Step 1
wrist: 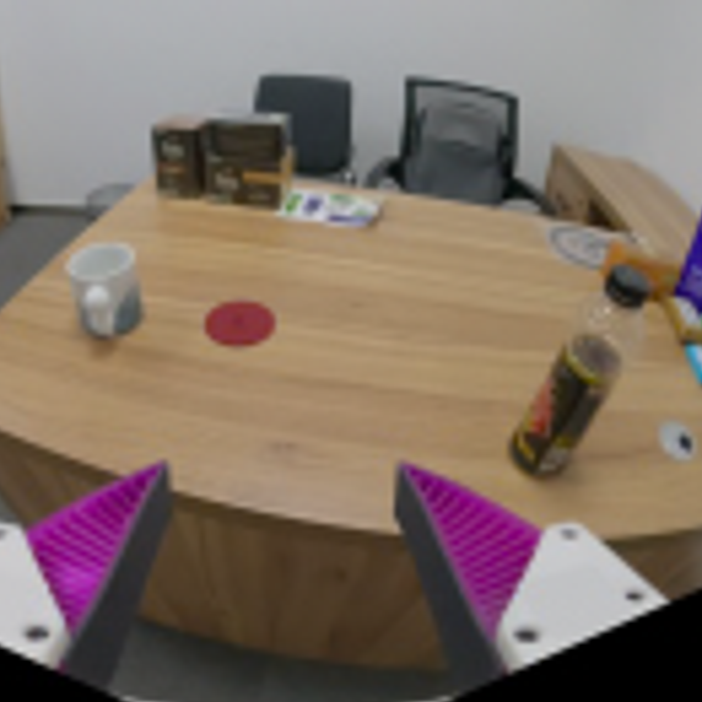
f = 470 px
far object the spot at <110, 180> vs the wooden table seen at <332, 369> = The spot at <110, 180>
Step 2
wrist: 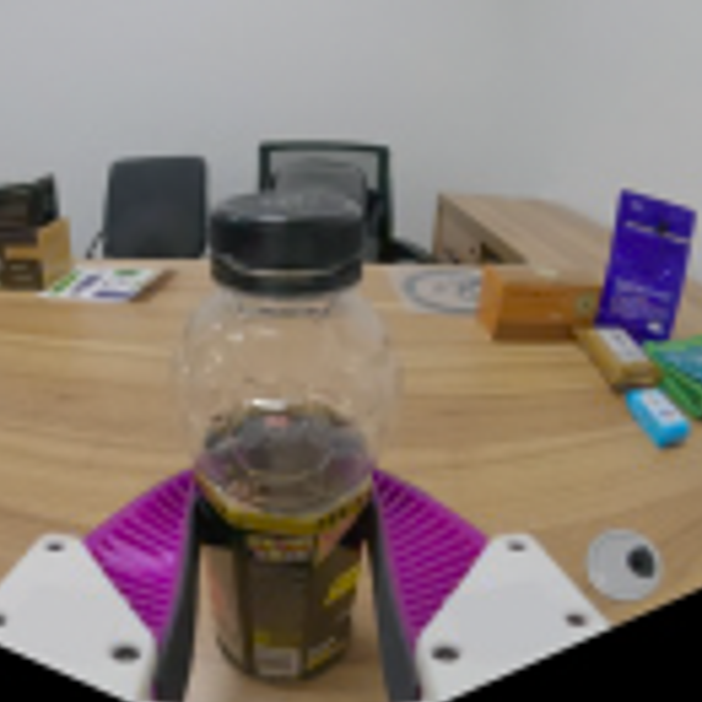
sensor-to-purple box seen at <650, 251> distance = 52.3cm
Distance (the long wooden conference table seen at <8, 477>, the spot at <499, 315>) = 52.9cm
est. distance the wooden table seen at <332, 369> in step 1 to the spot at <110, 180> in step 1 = 218.0cm
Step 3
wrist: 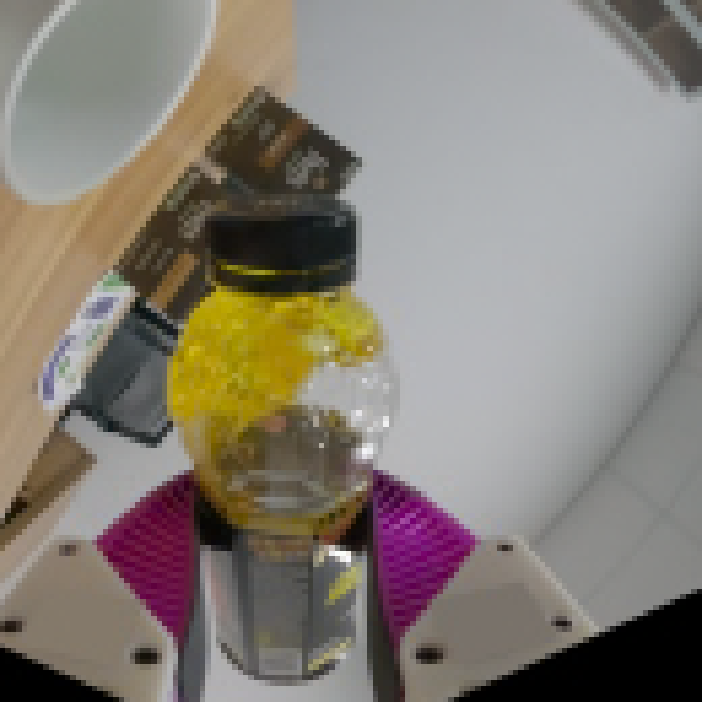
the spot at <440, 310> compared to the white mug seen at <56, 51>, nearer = The white mug seen at <56, 51>
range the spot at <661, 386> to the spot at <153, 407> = 228.1cm
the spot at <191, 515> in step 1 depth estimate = 47.2cm
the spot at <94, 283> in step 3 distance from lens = 44.0cm
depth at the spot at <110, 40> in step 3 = 12.6cm
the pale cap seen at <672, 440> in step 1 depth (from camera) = 49.9cm
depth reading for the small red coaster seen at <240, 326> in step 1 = 58.9cm
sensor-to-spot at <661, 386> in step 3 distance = 200.7cm
